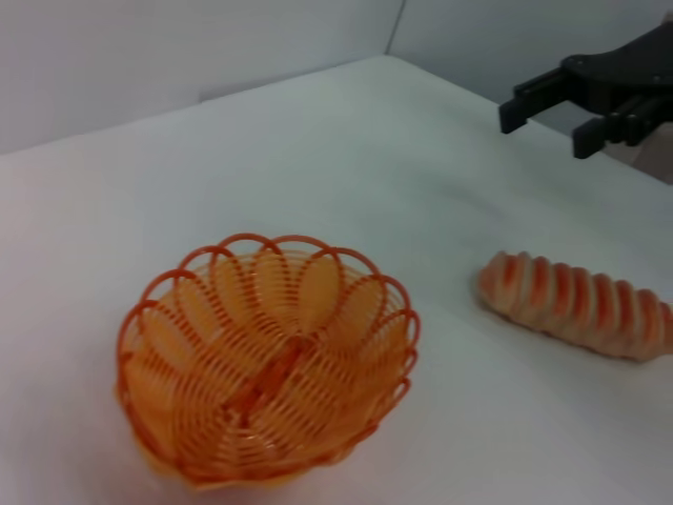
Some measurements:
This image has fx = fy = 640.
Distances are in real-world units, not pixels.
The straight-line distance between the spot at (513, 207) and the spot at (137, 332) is 41.5cm.
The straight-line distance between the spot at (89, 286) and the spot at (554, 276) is 30.1cm.
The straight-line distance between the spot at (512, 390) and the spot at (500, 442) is 4.6cm.
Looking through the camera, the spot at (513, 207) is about 60.7cm away.
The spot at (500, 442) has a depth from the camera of 35.5cm.
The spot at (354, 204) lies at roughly 52.8cm from the camera.
